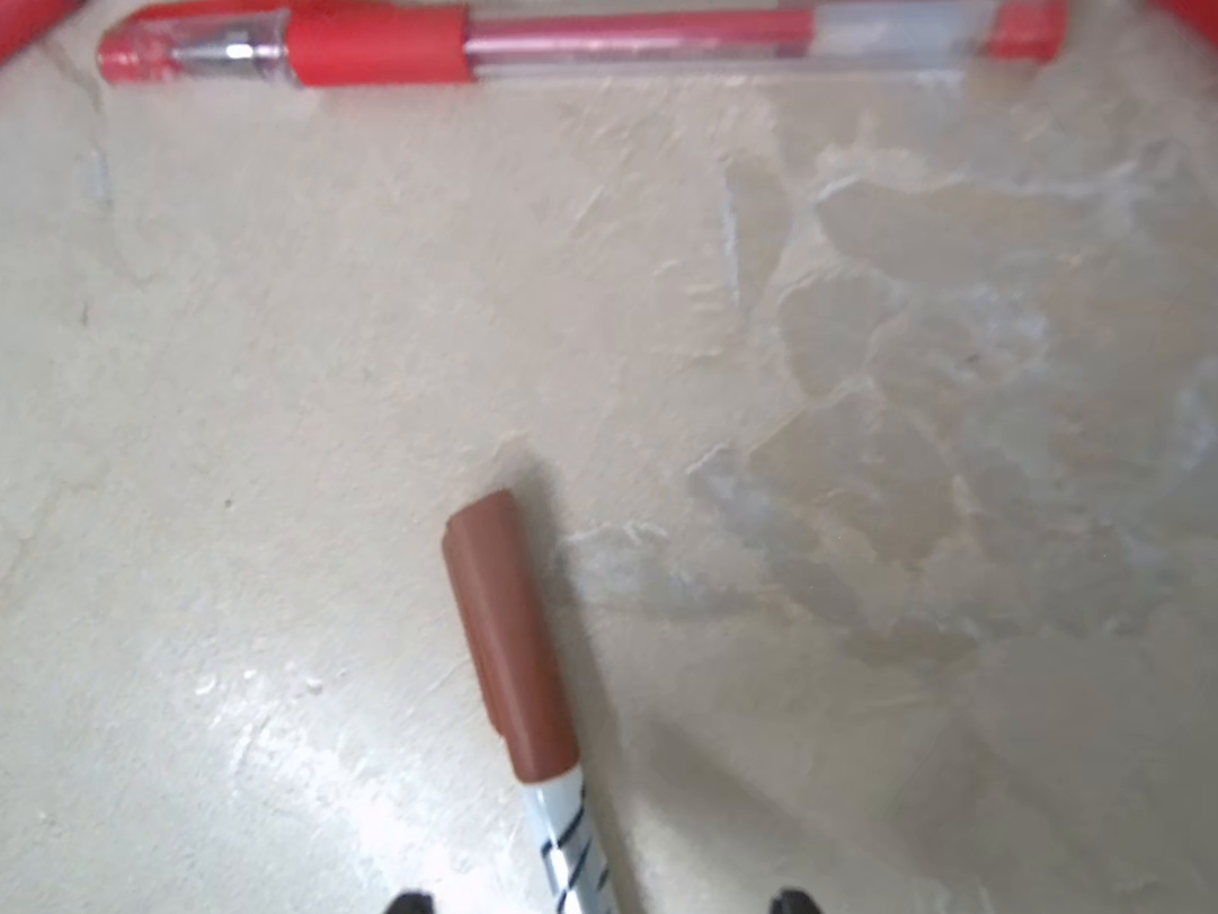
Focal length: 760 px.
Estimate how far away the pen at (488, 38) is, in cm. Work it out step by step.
Real span ≈ 15.0 cm
Edge pixels: (100, 42), (1065, 34)
Apparent span = sqrt((1065 - 100)^2 + (42 - 34)^2) = 965 px
Depth = focal length * real span / apparent span = 760 * 15.0 / 965 = 11.8 cm
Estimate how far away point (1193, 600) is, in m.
0.109
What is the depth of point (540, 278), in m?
0.124
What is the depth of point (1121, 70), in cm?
10.7
